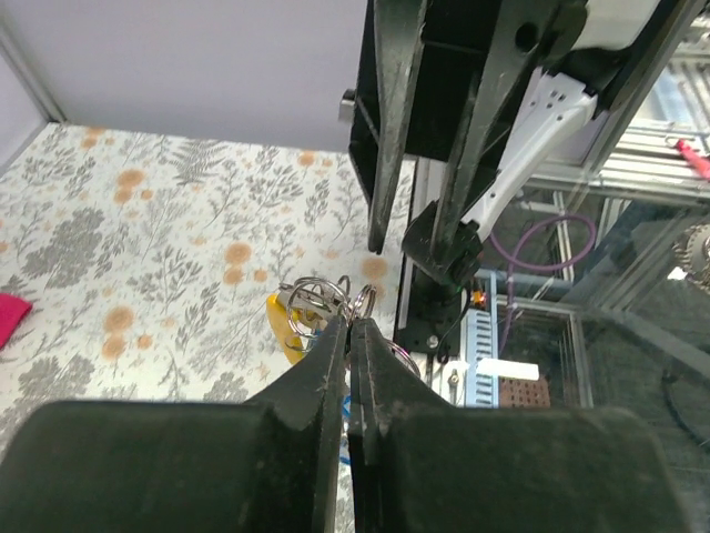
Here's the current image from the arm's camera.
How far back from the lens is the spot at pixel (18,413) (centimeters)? 50.1 cm
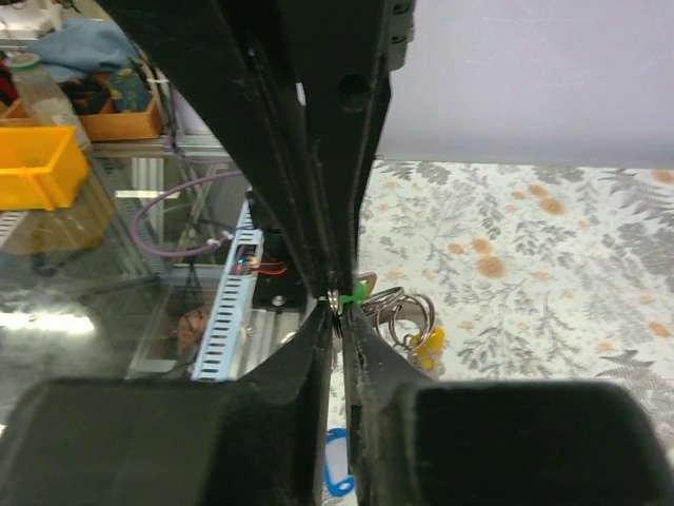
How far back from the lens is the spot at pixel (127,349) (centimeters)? 48.0 cm
